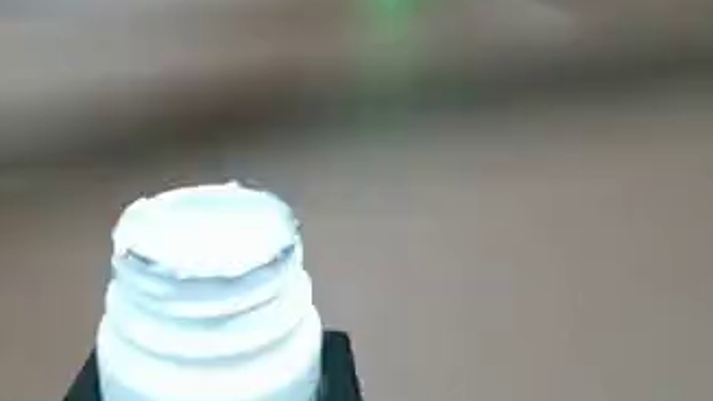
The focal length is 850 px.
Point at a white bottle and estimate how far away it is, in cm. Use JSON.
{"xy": [212, 325], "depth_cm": 11.2}
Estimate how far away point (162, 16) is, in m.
0.660
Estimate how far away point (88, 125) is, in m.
0.472
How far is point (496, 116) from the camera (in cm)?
49.6
